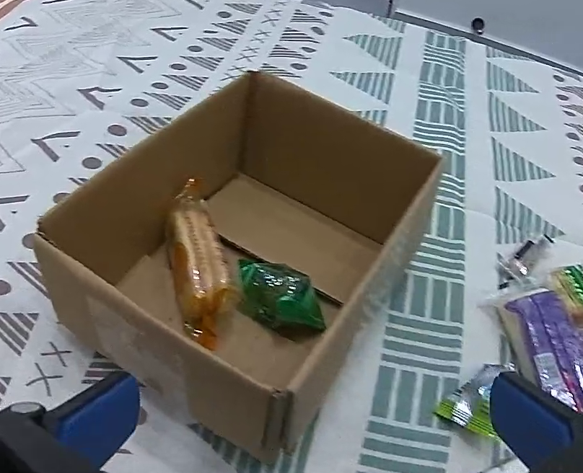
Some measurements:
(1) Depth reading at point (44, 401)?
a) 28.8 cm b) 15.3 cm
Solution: a
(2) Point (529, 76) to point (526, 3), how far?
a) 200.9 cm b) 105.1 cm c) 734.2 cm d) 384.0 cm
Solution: b
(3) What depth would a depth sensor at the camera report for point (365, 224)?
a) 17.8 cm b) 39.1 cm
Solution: b
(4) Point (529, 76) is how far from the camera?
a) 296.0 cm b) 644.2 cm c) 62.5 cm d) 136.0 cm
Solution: c
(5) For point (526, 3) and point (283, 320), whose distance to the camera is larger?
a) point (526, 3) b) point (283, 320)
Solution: a
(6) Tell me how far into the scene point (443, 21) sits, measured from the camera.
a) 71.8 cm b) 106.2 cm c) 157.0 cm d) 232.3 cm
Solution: c
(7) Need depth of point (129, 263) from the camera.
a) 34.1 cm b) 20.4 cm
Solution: a
